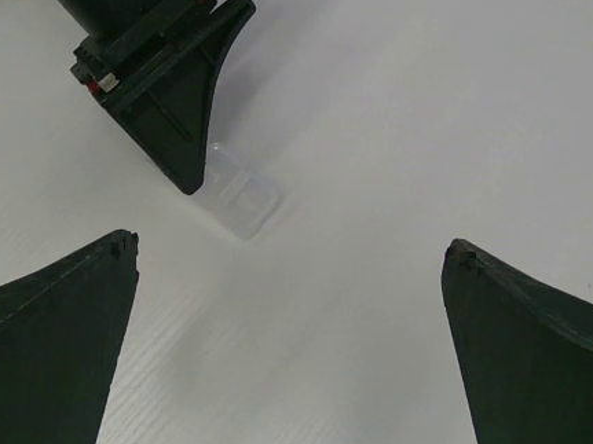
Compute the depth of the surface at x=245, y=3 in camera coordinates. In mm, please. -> 284
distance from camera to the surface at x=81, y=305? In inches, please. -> 4.6
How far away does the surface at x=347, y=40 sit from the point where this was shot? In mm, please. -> 423
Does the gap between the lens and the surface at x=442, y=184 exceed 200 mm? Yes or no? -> yes
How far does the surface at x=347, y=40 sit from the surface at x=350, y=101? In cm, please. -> 5.4
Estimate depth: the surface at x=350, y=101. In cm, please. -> 40.9
